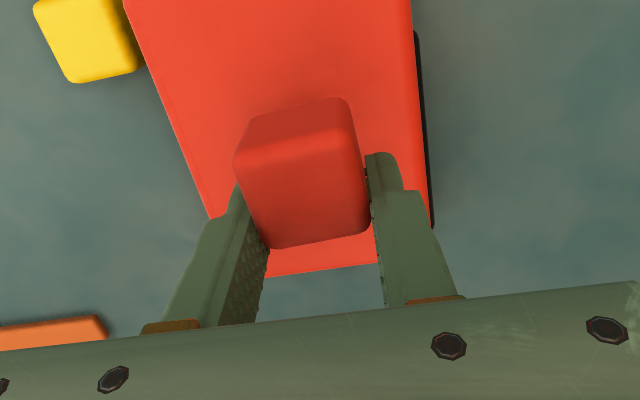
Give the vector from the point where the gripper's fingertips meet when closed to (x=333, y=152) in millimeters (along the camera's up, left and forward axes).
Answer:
(7, -4, -45)

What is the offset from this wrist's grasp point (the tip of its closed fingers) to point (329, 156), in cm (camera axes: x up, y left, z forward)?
(0.6, -0.3, -4.5)

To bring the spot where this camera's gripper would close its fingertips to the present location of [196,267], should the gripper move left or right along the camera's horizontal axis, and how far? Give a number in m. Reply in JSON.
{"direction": "left", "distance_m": 0.031}

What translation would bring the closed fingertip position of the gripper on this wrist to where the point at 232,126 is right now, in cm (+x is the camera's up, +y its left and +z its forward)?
(2.7, 3.8, 2.6)

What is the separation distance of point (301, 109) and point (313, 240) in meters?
0.041

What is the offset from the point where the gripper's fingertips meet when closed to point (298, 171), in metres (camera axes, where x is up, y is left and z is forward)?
(0.002, 0.005, -0.042)

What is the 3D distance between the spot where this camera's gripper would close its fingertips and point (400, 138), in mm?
48

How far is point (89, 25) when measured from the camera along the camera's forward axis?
16.9 centimetres

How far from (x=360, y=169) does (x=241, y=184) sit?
33mm

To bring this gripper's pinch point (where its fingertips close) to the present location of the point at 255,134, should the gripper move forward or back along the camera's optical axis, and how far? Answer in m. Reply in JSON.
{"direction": "back", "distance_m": 0.034}

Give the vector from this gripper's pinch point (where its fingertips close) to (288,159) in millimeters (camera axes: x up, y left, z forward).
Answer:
(5, 8, -44)

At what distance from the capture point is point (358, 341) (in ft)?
0.199

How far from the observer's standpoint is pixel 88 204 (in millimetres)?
256

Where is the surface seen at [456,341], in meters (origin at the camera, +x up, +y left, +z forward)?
(-0.020, -0.019, 0.057)

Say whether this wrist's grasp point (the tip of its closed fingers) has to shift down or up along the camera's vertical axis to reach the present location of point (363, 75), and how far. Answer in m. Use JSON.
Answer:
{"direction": "up", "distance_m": 0.045}

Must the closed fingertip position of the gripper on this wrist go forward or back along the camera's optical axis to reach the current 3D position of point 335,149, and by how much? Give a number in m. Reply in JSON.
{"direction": "back", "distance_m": 0.046}

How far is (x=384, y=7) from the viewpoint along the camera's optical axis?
152 mm

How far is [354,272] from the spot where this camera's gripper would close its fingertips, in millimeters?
135

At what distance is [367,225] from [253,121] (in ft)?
0.160

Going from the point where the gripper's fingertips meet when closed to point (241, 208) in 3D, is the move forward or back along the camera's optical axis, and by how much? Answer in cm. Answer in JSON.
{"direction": "back", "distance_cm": 2.5}
